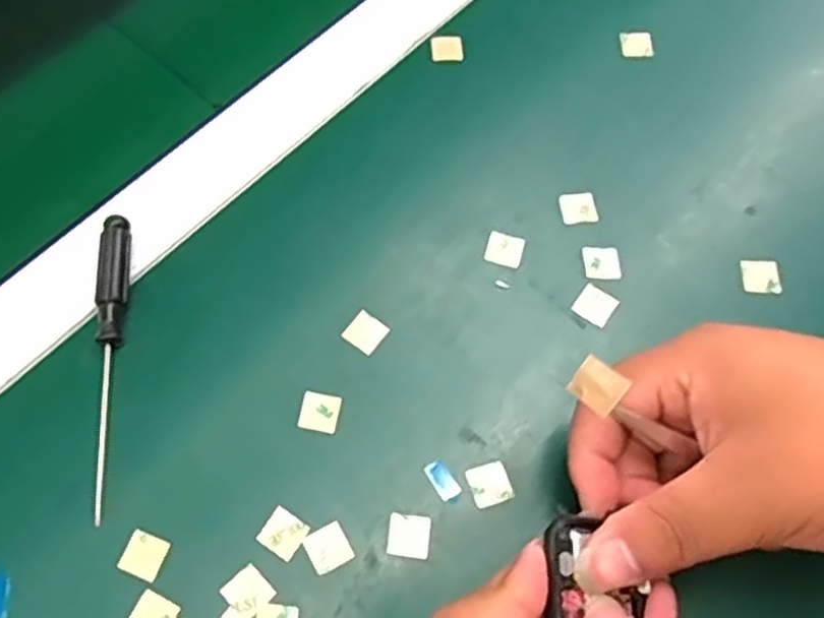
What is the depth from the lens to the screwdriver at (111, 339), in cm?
32.4
